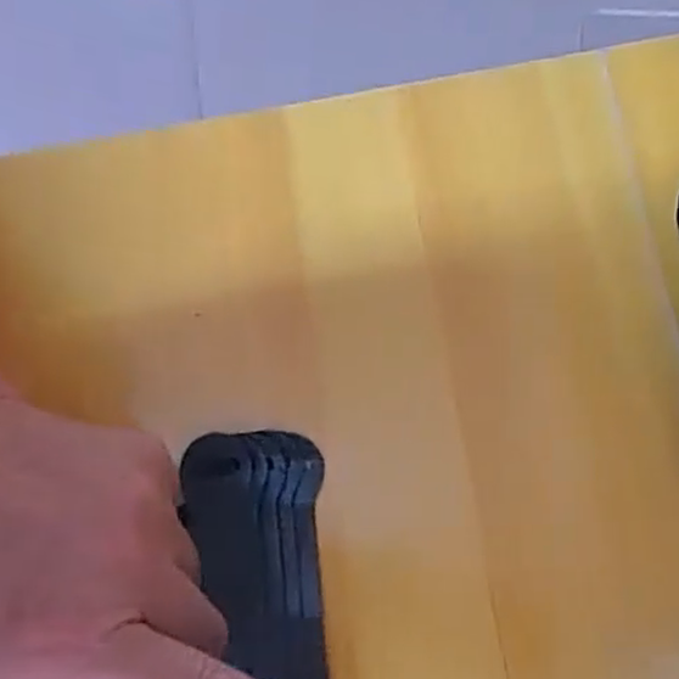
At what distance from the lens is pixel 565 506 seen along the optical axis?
287 millimetres

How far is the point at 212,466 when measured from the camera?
0.292 m

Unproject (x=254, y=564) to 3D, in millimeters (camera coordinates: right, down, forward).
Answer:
(-28, 79, 286)

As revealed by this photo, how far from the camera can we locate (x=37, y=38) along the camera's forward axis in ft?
3.707

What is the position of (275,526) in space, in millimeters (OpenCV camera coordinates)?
(-21, 66, 287)

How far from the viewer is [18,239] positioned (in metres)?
0.344

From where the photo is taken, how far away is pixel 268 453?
0.291 m

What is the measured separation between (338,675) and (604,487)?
0.114 metres

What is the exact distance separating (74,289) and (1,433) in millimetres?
93

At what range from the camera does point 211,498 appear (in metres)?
0.290

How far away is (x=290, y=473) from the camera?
0.942 feet

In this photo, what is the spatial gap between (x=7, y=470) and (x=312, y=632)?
110mm

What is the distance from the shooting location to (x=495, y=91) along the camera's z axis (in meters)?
0.323

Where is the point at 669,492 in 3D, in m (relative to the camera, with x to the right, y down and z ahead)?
(0.119, 0.055, 0.276)

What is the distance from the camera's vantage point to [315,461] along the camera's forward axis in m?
0.288
